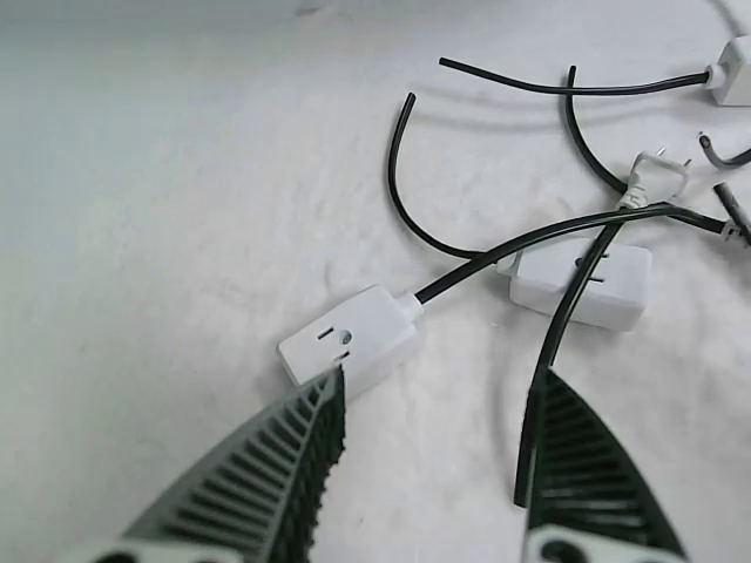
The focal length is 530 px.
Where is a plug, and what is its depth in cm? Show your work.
Position in the image: (364, 337)
Edges: (296, 384), (418, 302)
Size in the image = √((418 − 296)² + (384 − 302)²) = 147 px
Actual size ≈ 5.0 cm
Distance from the camera = focal length × actual size / size in the image = 530 × 5.0 / 147 = 18.0 cm
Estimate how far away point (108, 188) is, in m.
0.238
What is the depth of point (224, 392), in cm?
19.2
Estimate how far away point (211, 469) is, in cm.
9.2
